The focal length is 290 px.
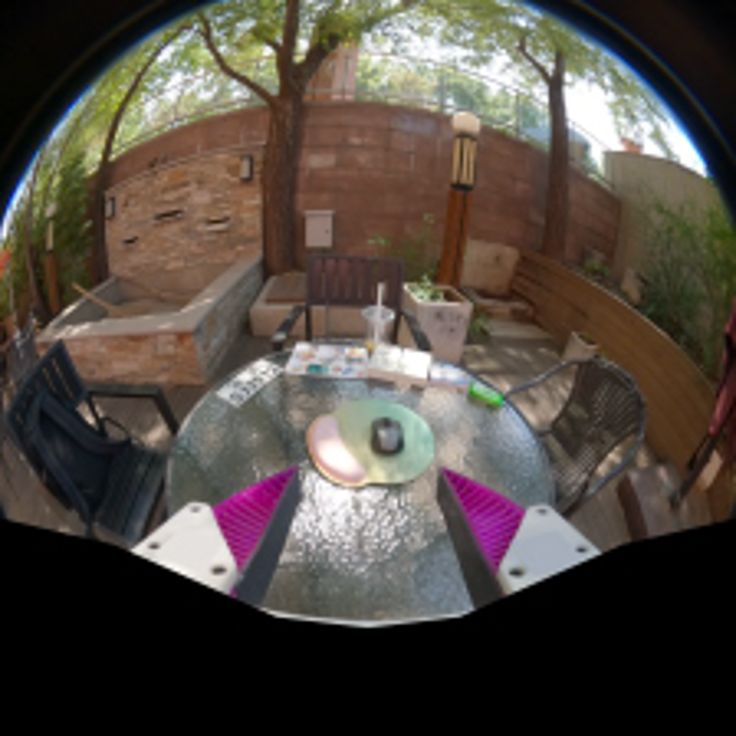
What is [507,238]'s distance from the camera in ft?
11.04

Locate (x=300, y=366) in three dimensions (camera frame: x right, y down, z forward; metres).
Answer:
(-0.178, -0.002, 0.739)

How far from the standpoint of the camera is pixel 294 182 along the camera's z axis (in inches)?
110.15

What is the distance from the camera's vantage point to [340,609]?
0.27 metres

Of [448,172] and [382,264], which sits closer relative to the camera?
[382,264]

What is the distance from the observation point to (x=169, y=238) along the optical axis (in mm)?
2681

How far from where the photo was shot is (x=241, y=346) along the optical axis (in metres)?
2.21

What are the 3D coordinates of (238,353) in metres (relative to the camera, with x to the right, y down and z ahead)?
(-1.043, -0.112, 2.140)

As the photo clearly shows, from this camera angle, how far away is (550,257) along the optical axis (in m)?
2.87

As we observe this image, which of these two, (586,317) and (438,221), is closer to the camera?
(586,317)

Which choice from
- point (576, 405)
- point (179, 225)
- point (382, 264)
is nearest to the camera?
point (576, 405)

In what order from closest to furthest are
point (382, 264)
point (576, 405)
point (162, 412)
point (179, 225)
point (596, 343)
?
point (162, 412)
point (576, 405)
point (382, 264)
point (596, 343)
point (179, 225)

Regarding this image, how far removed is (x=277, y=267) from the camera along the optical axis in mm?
3056

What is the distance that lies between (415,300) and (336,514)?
1668mm

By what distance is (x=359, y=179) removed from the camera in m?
2.88

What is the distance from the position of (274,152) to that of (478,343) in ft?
9.49

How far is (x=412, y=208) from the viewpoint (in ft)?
10.32

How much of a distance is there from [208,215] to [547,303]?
416.4 cm

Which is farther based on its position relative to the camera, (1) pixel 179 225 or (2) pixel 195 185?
(1) pixel 179 225

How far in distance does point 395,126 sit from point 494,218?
1.77m

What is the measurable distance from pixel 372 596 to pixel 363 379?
0.50m

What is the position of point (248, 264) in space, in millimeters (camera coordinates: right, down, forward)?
(-1263, -1077, 2697)

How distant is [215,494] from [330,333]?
2145 millimetres
